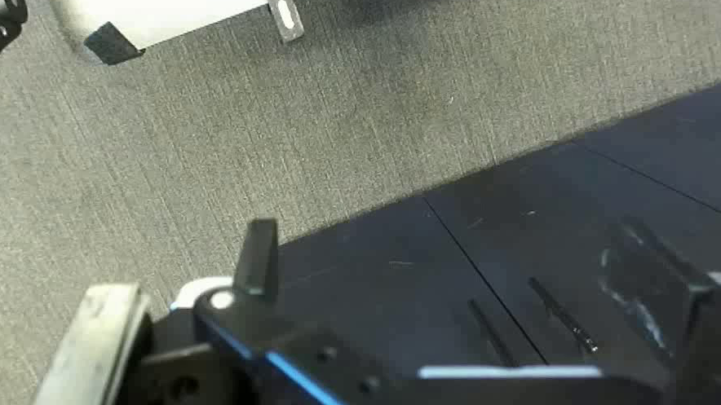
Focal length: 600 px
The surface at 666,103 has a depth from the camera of 135 cm.
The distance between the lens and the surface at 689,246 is 81 cm.
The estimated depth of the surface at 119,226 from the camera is 131 cm.
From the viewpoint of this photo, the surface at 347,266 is 111 cm away.
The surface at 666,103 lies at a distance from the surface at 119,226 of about 125 cm.
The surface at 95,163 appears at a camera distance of 126 cm.
